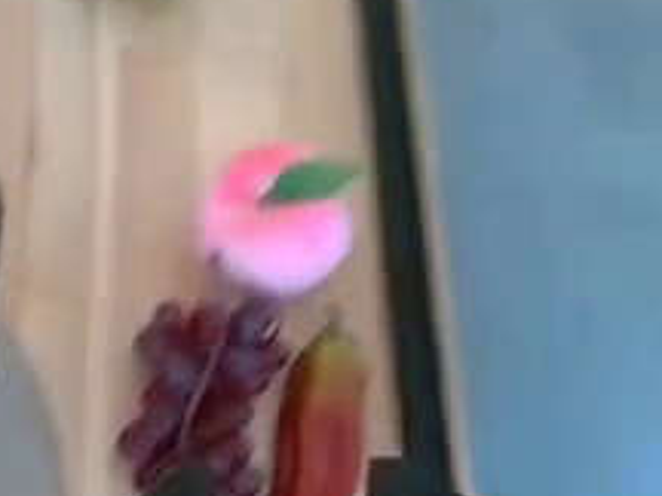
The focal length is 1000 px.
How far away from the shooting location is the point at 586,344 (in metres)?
1.596

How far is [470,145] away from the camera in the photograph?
171.0 centimetres

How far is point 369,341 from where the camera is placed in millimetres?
529

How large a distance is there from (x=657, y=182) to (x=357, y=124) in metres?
1.299

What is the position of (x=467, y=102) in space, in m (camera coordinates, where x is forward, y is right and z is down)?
(1.751, 0.217, -0.238)

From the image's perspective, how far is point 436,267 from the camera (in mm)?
549

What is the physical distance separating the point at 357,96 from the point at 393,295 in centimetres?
13.2

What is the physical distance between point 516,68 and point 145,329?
1437 millimetres

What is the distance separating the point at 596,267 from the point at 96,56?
1239mm

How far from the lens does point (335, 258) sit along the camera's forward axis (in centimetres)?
48.4

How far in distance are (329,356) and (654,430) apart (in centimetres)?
119.6

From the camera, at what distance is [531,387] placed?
60.24 inches

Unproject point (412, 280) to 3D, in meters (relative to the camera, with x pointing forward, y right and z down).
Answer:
(0.542, 0.041, 0.018)

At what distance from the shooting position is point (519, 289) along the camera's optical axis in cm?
160.4

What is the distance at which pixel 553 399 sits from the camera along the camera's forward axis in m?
1.532

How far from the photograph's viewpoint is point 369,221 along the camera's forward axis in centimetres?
56.6

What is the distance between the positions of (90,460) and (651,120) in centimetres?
156.4

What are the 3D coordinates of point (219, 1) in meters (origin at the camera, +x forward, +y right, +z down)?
(0.606, -0.069, -0.145)
